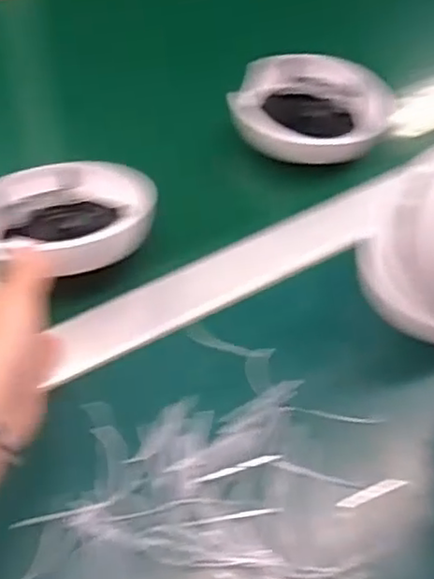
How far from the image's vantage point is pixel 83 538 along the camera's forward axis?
1.132 ft

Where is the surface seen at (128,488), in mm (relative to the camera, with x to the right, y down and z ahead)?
(-49, 111, 365)

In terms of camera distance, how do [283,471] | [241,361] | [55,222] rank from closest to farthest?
[283,471], [241,361], [55,222]

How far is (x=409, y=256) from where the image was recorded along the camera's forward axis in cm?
42.9

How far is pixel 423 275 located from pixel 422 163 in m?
0.071

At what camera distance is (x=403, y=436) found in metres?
0.397

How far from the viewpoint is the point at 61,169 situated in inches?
19.20

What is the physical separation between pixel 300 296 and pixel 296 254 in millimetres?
29

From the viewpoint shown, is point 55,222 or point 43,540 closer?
point 43,540

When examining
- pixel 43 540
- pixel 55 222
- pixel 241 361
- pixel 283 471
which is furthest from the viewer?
pixel 55 222

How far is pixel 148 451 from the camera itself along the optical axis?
38.0 cm

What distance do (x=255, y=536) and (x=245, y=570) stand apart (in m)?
0.018

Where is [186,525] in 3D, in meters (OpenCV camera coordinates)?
(-0.016, 0.128, 0.355)

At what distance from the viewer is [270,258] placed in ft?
1.490

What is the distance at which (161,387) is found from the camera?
0.408 meters

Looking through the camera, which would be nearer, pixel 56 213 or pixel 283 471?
pixel 283 471

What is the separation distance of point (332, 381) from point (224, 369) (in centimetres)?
7.2

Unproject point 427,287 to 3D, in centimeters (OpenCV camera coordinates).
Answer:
(13.3, -0.1, 42.1)

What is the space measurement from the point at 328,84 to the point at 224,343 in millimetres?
269

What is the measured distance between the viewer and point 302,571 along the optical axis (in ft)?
1.142

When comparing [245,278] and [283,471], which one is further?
[245,278]

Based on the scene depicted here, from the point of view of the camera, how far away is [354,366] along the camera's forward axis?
0.434 m

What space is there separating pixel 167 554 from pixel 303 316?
0.179 m
